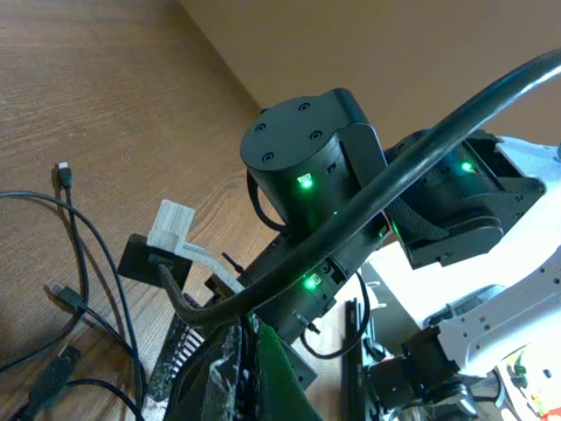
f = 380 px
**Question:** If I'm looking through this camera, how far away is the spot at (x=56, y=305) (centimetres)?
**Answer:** About 26.1 centimeters from the camera.

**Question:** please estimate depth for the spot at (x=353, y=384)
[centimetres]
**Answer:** 55.3 centimeters or so.

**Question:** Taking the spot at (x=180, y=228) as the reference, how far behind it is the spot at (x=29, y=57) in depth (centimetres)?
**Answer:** 14.3 centimeters farther.

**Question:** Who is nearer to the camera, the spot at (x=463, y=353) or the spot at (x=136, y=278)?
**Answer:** Going with the spot at (x=136, y=278).

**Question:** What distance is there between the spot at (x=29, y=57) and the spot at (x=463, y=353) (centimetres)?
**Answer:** 59.1 centimeters or so.

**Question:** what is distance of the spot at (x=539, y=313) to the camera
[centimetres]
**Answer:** 41.3 centimeters.

